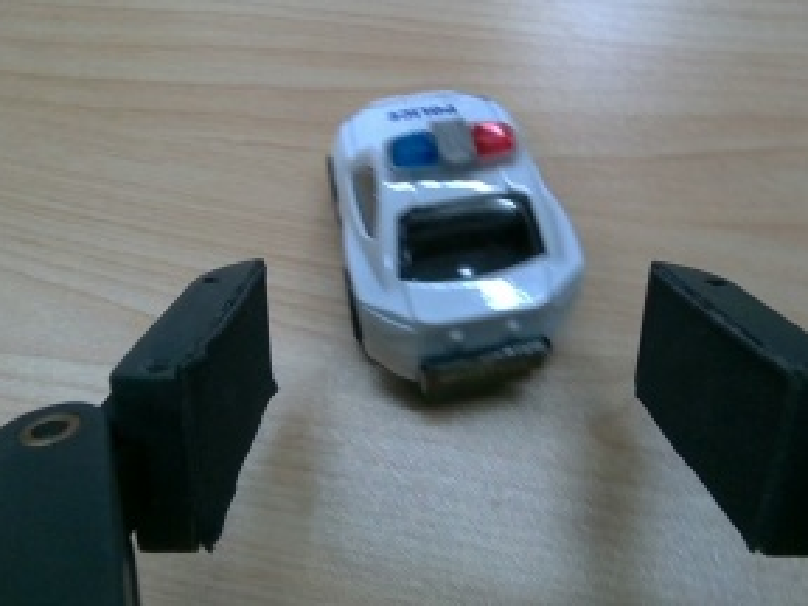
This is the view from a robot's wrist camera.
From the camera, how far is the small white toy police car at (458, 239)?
100 mm.

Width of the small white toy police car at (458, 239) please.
38 mm.

